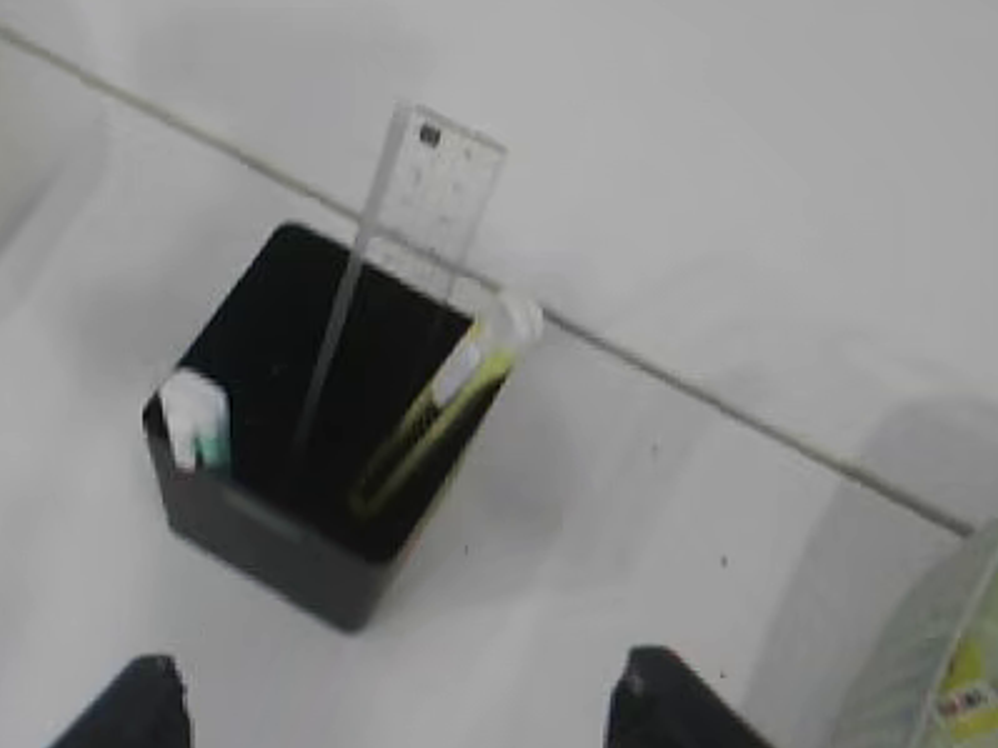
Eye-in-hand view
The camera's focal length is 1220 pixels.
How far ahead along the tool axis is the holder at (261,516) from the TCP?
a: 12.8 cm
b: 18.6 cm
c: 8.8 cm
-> b
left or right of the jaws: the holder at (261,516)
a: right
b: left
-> b
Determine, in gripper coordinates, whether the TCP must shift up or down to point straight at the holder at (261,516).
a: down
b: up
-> a
